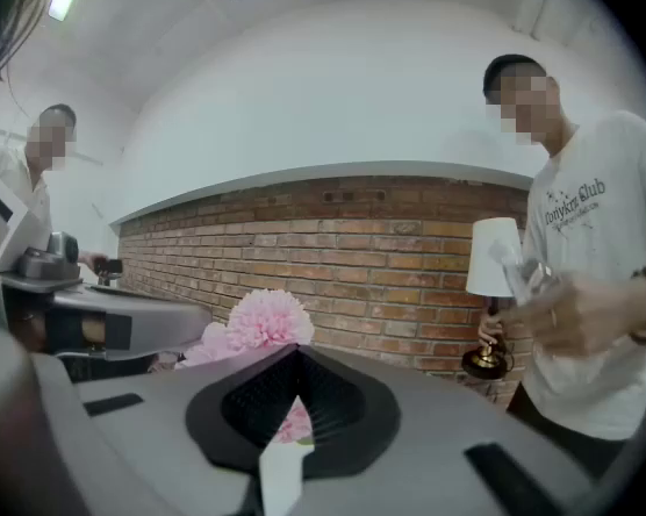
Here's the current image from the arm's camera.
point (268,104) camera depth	0.58 meters.
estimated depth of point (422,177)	0.56 meters.
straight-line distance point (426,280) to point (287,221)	0.55 meters.
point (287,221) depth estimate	0.67 meters.
